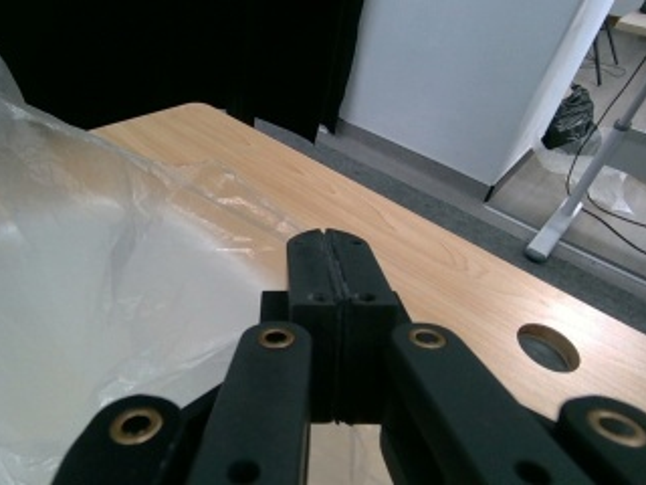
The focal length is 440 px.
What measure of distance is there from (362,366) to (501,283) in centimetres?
39.1

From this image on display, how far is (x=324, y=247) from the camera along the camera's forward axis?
4.30 inches

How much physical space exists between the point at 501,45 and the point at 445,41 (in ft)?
0.622

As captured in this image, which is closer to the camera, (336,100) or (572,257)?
(572,257)

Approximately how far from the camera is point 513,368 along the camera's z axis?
35.5 centimetres

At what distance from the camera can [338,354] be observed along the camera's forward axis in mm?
80

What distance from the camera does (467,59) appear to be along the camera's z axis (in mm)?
1597

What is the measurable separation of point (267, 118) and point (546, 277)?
3.754 feet

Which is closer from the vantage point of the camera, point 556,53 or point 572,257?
point 556,53

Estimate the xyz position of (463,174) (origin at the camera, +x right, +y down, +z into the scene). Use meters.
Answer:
(0.555, -0.270, 1.804)

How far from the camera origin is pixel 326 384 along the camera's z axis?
8.0 cm

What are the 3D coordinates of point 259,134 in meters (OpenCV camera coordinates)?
(-0.088, -0.148, 0.594)

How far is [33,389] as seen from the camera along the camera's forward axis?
0.828 feet

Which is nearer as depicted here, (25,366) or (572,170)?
(25,366)

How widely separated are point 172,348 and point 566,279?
1504mm

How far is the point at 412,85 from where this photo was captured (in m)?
1.744

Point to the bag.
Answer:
(11,283)

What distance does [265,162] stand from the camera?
1.767 ft
